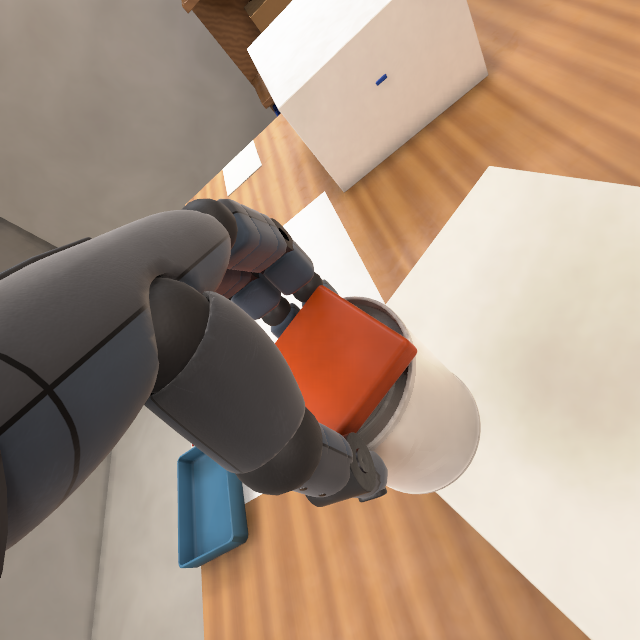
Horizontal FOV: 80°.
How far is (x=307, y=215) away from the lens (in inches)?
33.55

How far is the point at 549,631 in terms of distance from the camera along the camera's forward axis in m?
0.341

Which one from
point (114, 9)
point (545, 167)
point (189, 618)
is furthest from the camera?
point (114, 9)

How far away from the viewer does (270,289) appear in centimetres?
16.1

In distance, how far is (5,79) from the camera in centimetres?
203.6

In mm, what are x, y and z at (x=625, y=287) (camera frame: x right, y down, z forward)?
(214, -23, 265)

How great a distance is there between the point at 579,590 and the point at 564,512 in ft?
0.129

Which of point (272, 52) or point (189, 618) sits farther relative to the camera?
point (189, 618)

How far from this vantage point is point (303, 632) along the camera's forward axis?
1.520 feet

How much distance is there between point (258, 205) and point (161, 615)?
5.453 feet

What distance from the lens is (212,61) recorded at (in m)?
2.215

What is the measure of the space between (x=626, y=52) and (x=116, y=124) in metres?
2.579

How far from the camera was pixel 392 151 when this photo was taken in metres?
0.768

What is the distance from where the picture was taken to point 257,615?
50.7cm

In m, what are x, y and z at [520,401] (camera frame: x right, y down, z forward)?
(0.144, 0.059, 0.271)

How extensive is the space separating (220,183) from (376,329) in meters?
1.223

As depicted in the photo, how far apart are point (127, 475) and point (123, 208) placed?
1.800 metres

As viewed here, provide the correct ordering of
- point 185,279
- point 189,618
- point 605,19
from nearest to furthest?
1. point 185,279
2. point 605,19
3. point 189,618

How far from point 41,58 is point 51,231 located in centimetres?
110.4

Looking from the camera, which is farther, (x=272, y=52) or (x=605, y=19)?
(x=272, y=52)

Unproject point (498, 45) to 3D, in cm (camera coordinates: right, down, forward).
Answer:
(34.5, -53.0, 72.9)

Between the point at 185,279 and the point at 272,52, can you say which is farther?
the point at 272,52

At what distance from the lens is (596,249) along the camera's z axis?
0.287 m
